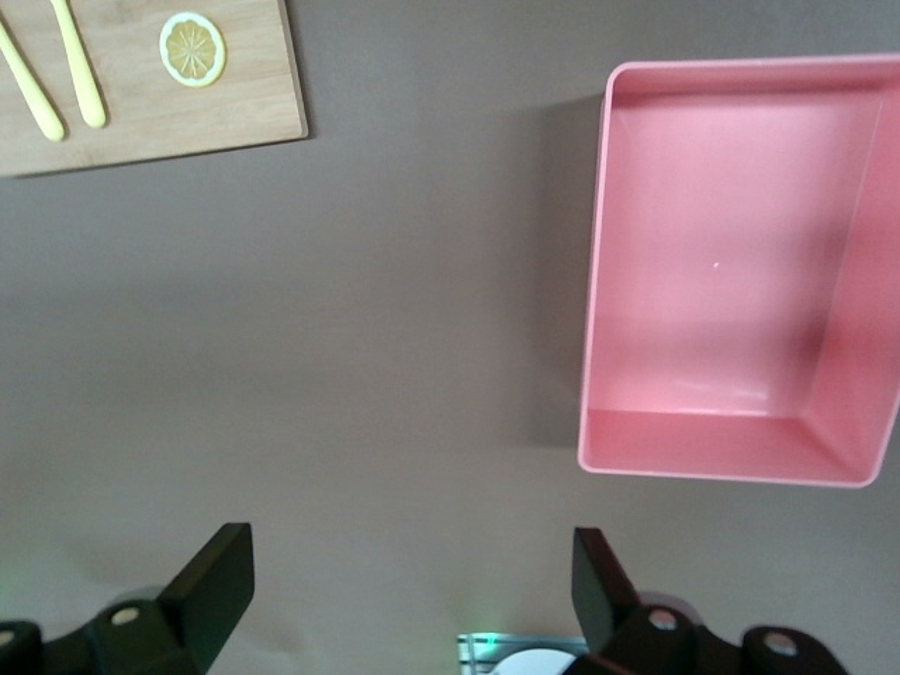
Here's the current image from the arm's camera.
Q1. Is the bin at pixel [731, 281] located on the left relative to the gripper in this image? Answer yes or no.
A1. no

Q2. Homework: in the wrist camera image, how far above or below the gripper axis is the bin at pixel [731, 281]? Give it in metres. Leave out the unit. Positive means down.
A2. -0.074

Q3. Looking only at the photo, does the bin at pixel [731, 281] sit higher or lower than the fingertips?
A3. higher

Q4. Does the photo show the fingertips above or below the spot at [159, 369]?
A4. below

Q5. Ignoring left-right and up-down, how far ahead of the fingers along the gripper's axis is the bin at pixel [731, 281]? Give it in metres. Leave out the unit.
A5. 0.341

